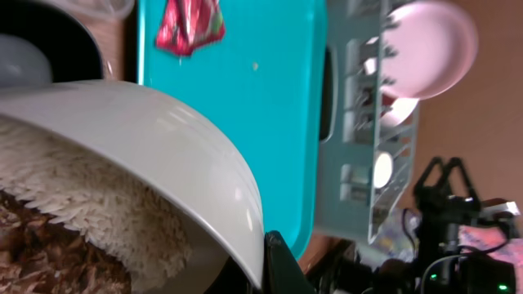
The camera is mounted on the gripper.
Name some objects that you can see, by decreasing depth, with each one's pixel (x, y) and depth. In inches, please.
- pink plate: [435, 43]; 20.4 in
- gray dish rack: [348, 206]; 16.9 in
- turquoise tray: [260, 85]; 12.3 in
- red snack wrapper: [187, 25]; 8.3 in
- black pot: [73, 54]; 5.4 in

